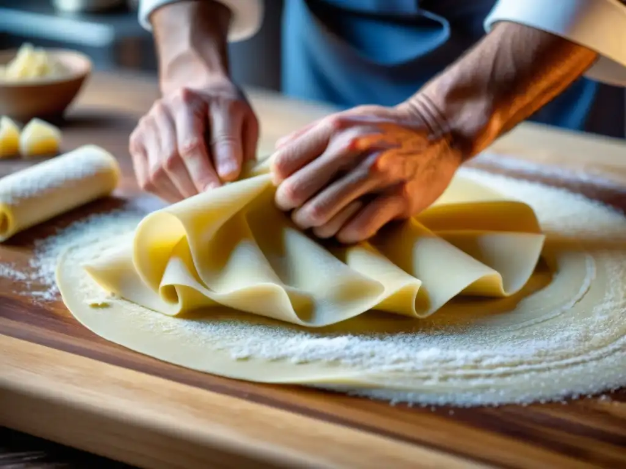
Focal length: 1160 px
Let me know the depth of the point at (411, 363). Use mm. That's 599 mm.
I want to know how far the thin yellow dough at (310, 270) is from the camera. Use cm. Depth: 65.5 cm.
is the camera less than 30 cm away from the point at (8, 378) No.
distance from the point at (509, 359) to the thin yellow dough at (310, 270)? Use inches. ~4.9 in
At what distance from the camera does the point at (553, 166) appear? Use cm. Its depth is about 89.3 cm.
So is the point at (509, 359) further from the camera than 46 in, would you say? No.
